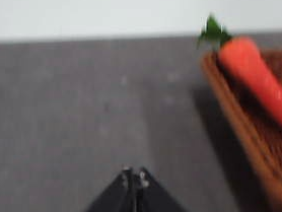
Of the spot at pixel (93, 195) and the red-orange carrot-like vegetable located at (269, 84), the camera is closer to the spot at pixel (93, 195).
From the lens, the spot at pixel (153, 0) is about 0.737 metres away.
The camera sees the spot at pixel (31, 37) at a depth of 0.736 metres.
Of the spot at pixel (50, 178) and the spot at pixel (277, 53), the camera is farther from the spot at pixel (277, 53).
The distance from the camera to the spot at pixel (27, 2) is 0.709 metres.
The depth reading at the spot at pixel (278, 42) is 0.742 metres.
